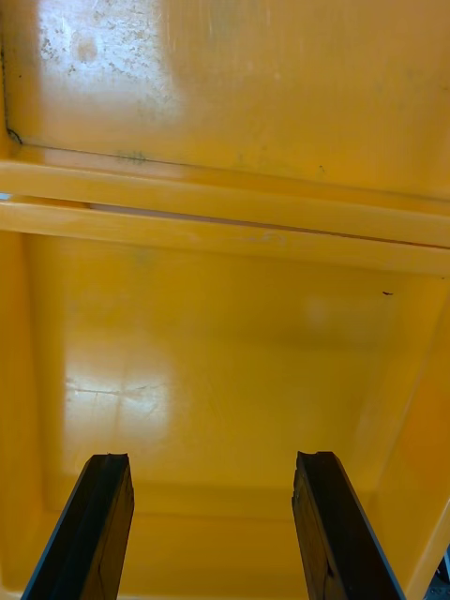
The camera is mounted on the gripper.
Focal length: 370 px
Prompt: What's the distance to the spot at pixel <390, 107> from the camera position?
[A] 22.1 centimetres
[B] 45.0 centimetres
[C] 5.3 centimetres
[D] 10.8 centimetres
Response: A

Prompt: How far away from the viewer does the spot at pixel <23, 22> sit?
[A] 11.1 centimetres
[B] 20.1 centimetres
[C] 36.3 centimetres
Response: B

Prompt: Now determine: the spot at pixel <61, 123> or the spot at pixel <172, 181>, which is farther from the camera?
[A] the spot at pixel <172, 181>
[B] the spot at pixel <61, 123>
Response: B

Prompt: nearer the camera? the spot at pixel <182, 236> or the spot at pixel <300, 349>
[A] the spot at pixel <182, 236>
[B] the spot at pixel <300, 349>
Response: A

